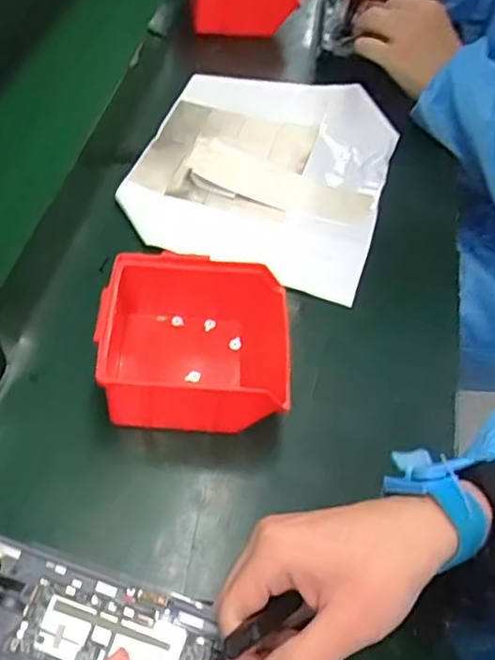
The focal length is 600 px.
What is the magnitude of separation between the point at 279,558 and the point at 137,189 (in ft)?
1.381

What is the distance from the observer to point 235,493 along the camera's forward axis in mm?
417

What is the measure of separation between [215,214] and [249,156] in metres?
0.085

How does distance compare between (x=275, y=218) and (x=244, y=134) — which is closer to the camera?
(x=275, y=218)

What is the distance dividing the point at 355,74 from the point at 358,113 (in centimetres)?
4.0

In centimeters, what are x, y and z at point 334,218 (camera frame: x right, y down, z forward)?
(8.0, -10.3, 61.0)

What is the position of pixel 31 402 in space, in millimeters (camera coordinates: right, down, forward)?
(-164, 56, 438)

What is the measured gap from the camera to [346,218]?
615 mm

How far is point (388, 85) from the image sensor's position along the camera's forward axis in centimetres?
70.4

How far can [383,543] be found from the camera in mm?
292

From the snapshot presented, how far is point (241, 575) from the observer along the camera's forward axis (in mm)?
287

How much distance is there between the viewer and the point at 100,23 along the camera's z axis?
131.8 cm

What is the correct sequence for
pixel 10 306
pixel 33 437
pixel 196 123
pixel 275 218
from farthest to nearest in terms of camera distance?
pixel 196 123, pixel 275 218, pixel 10 306, pixel 33 437

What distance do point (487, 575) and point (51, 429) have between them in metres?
0.294

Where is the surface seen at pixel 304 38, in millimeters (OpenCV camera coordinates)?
(66, -362, 827)

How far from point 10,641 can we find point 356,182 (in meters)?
0.532

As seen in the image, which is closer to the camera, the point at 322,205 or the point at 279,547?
the point at 279,547

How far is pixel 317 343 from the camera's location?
19.92 inches

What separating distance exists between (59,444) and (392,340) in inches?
11.62

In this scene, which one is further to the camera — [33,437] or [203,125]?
[203,125]

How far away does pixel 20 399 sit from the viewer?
438 millimetres

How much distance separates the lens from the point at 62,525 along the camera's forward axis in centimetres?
37.8

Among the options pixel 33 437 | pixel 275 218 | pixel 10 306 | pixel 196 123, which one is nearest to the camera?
pixel 33 437
